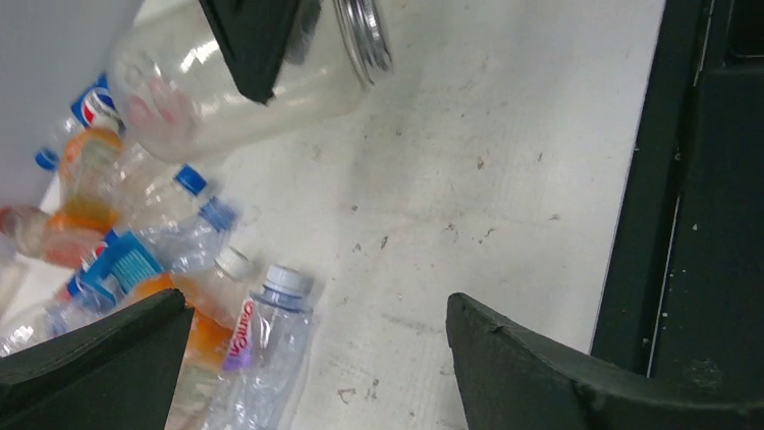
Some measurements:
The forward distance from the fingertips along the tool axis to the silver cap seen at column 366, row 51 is 109 mm.
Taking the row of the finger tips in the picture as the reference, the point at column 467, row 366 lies below it.
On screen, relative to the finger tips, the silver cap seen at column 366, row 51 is higher.
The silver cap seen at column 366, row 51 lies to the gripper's right.
